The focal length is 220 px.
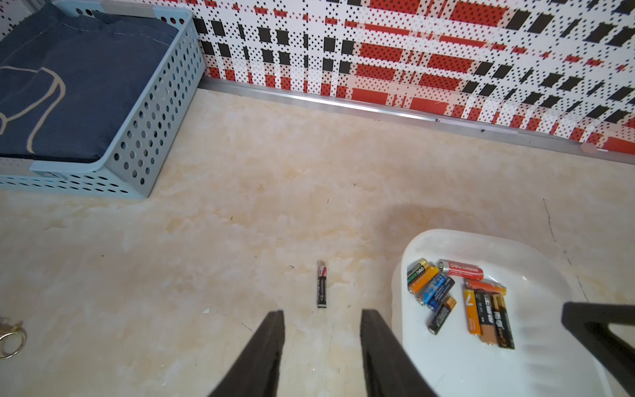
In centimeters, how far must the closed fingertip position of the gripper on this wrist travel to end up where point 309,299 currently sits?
17.2

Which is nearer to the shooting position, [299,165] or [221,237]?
[221,237]

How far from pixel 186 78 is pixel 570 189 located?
63.9 centimetres

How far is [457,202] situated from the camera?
33.0cm

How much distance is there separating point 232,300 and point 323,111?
1.021ft

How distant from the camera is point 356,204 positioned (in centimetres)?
31.7

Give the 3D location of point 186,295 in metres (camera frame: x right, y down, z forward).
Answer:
(-0.151, 0.105, 0.250)

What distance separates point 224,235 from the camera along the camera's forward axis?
285 millimetres

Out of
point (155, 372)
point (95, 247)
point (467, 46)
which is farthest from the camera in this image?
point (467, 46)

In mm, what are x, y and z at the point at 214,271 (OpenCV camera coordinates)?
(-126, 83, 264)

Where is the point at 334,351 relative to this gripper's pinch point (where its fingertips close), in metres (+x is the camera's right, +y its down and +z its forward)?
(0.014, 0.102, 0.139)

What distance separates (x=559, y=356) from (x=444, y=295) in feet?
0.332

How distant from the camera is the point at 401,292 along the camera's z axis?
202mm

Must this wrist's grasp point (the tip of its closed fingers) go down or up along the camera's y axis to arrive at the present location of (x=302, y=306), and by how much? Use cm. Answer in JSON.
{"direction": "down", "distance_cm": 6.7}

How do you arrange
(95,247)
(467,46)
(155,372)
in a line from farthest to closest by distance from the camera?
1. (467,46)
2. (95,247)
3. (155,372)

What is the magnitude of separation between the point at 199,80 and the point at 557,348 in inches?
23.30

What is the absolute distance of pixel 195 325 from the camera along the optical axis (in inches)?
9.34

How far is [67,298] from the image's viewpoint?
0.242m

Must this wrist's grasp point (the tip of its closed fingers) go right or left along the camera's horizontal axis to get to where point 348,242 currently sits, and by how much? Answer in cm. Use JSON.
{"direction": "right", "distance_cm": 3.6}

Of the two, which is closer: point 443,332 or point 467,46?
point 443,332

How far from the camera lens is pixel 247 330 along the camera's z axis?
238 mm

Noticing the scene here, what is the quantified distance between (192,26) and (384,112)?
0.353 m

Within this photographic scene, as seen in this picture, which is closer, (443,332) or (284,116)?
(443,332)

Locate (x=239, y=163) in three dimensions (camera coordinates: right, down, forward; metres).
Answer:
(-0.122, -0.045, 0.336)

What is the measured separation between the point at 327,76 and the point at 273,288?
1.191 ft

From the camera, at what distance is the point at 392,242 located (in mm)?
293

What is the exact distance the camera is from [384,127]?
1.279 feet
